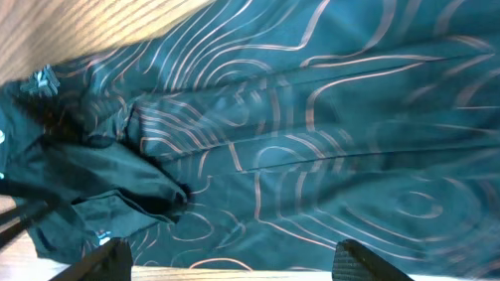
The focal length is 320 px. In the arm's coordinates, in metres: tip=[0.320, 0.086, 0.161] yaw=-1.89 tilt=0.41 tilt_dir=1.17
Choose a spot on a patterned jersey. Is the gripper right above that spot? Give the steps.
Patterned jersey: pixel (364, 109)
Going straight down, the gripper lands at: (321, 109)
Gap right in the image ~ 0.028 m
Gap up in the image ~ 0.003 m
Image right, in the arm's axes = (cos(yaw), sin(yaw)) = (cos(-1.89), sin(-1.89)) = (-0.314, -0.949)
Image up, in the arm's axes = (-sin(yaw), cos(yaw)) = (0.949, -0.314)
Move = gap right * image right + gap up * image up = 0.028 * (-0.314, -0.949) + 0.003 * (0.949, -0.314) = (-0.006, -0.028) m
New position = tip + move = (0.320, 0.086) + (-0.006, -0.028) = (0.314, 0.058) m
Length of the move = sqrt((-0.006)**2 + (-0.028)**2) = 0.029 m
Lined up (within 0.02 m)? 0.029 >= 0.02, so no
